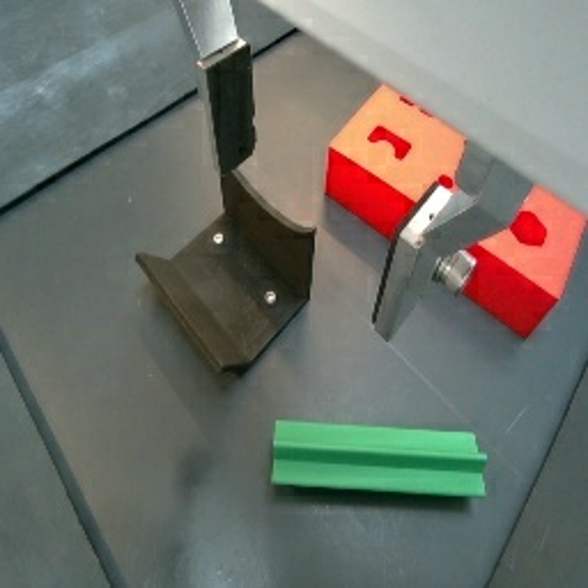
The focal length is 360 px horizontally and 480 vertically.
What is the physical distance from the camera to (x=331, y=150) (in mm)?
370

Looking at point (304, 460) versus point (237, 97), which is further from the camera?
point (304, 460)

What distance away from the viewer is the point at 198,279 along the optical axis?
34.4 cm

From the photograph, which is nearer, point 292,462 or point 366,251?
point 292,462

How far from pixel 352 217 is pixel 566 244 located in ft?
0.637

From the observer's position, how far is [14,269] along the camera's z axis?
354 mm

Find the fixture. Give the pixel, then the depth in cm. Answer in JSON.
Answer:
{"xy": [233, 288], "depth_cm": 34.0}

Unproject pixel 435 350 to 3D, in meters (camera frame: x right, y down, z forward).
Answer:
(0.133, 0.038, 0.322)

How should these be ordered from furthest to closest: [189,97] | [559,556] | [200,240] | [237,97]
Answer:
[189,97] > [200,240] > [559,556] > [237,97]

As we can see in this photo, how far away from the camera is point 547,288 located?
0.960 feet

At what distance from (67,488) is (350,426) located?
0.706ft

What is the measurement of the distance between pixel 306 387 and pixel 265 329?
53mm

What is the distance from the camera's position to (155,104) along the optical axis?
1.500ft

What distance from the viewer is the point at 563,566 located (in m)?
0.221

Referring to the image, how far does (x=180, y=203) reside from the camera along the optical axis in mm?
397

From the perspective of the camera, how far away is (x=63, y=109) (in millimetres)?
409

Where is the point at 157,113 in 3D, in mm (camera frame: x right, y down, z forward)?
(-168, -175, 460)

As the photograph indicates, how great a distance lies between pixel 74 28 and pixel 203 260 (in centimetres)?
27.2
